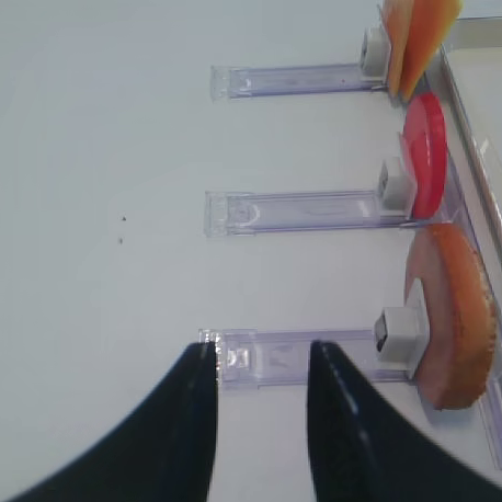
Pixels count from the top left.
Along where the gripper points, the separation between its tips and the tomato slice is 9.2in.
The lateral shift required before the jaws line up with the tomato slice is 4.2in right.
